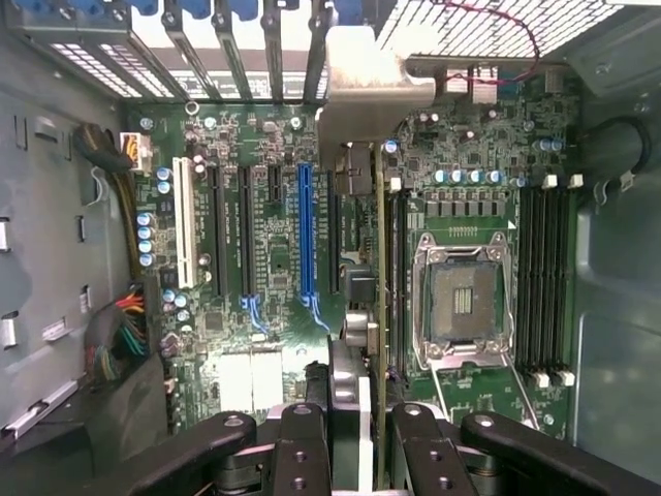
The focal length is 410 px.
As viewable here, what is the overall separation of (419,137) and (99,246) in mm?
217

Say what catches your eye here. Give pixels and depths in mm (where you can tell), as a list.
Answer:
- CPU socket (462, 299): 303 mm
- motherboard (269, 269): 287 mm
- gpu (364, 207)

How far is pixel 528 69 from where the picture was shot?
0.893ft

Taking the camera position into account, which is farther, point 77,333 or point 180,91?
point 180,91

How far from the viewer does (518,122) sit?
29.6cm

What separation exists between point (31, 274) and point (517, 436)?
195mm

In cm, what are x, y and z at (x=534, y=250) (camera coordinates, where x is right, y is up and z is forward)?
(15.3, 0.2, 30.2)

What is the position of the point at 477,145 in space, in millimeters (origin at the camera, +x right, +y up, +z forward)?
(108, 78, 295)

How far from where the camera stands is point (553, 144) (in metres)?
0.293

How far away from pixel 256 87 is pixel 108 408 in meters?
0.194

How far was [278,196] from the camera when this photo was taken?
0.905ft

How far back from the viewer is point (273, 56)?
199 mm

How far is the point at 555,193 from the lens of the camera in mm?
296

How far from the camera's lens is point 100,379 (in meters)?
0.214

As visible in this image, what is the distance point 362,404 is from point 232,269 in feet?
0.624

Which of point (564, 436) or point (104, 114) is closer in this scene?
point (104, 114)

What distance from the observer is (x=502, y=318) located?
0.307 meters

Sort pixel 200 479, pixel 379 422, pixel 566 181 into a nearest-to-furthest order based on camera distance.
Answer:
pixel 200 479
pixel 379 422
pixel 566 181
